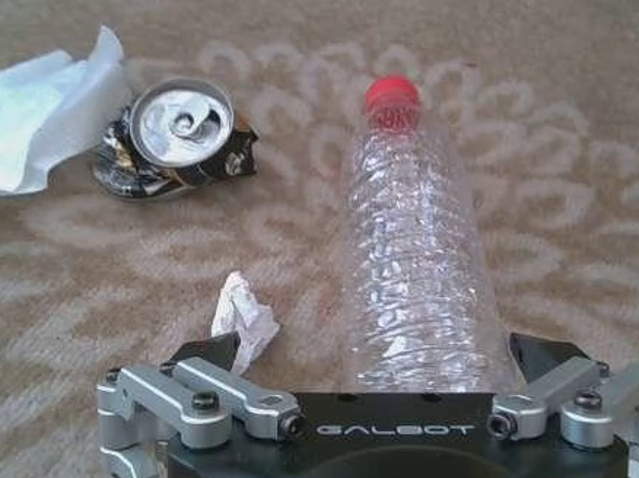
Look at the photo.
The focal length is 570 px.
Point to a small crumpled scrap. It may not be in the frame, in which case answer "skip".
=> (x=242, y=321)
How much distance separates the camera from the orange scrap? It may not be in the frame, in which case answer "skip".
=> skip
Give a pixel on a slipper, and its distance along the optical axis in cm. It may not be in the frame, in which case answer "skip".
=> skip
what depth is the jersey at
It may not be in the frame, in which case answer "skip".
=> skip
So how far away from us is the spot at (x=445, y=104) in this picture?
=> 39.0 cm
Point to the crushed can. It may not be in the frame, in which case answer "skip".
=> (x=174, y=136)
